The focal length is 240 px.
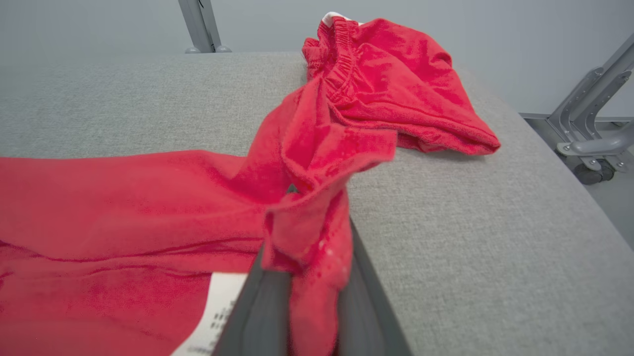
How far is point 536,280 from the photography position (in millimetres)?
137

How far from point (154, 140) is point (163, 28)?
0.491 metres

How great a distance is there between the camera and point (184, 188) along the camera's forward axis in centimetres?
13.9

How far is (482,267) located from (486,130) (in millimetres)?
101

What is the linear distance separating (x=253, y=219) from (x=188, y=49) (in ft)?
1.953

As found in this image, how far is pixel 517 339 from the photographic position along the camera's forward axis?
11.7 cm

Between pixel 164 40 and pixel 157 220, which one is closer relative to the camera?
pixel 157 220

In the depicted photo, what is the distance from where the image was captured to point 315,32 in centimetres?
54.8

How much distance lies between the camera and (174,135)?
0.624ft

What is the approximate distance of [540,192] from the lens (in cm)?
18.0

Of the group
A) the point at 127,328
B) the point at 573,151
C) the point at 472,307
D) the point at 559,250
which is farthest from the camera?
the point at 573,151

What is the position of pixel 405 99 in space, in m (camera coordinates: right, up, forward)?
(0.068, 0.056, 0.182)

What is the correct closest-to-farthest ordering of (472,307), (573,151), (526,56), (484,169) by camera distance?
1. (472,307)
2. (484,169)
3. (573,151)
4. (526,56)

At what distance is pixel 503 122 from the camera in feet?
0.769

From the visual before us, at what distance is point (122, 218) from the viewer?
0.126m

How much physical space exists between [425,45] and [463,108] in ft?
0.312

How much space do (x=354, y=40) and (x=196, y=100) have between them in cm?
16.2

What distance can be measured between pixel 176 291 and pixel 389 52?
0.873 ft

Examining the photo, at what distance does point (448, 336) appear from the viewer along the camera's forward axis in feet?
0.384

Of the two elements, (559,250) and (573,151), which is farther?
(573,151)

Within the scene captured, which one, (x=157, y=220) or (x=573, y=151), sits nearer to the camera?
(x=157, y=220)

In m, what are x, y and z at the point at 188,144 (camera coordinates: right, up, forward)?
(-0.097, 0.022, 0.184)

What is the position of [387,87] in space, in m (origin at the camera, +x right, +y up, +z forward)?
(0.057, 0.068, 0.191)
